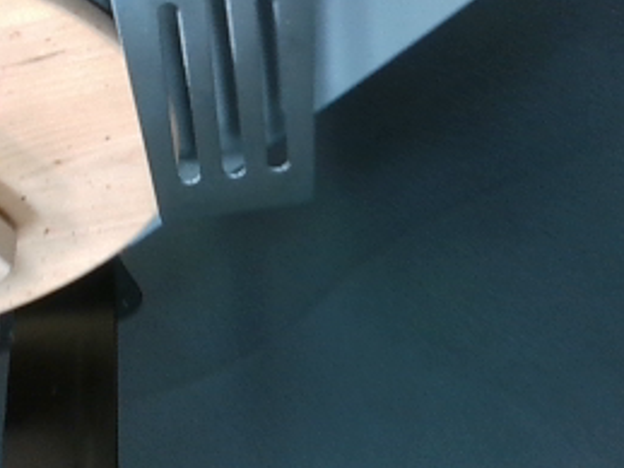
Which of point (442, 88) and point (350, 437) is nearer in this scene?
point (350, 437)

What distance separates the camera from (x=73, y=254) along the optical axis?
20.6 centimetres

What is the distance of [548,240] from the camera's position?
0.31 m

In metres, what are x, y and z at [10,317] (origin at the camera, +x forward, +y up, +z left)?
(0.222, -0.025, 0.090)

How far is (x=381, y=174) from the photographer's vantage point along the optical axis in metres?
0.38

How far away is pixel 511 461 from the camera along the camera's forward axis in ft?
0.91

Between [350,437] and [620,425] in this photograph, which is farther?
[350,437]

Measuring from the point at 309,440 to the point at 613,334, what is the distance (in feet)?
0.47

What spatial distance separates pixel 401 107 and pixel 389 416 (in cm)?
16.6

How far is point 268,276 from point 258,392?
66 millimetres

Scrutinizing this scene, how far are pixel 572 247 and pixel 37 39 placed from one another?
227 millimetres

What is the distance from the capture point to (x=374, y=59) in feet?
0.64

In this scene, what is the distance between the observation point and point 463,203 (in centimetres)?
34.4

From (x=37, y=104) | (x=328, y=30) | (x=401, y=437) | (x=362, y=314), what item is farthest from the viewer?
(x=362, y=314)

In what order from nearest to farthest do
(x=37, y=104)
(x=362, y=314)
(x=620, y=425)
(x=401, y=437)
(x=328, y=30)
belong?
1. (x=37, y=104)
2. (x=328, y=30)
3. (x=620, y=425)
4. (x=401, y=437)
5. (x=362, y=314)

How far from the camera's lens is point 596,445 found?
0.26 metres

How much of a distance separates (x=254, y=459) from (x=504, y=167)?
0.18 m

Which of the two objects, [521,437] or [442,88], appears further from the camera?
[442,88]

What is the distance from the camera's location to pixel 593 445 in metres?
0.26

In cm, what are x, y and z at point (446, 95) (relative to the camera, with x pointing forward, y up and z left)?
(38.0, 7.2, -7.0)

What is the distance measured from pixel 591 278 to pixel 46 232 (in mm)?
205

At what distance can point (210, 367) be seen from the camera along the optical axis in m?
0.41

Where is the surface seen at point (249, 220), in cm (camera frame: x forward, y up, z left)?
(43.7, 0.8, 3.7)
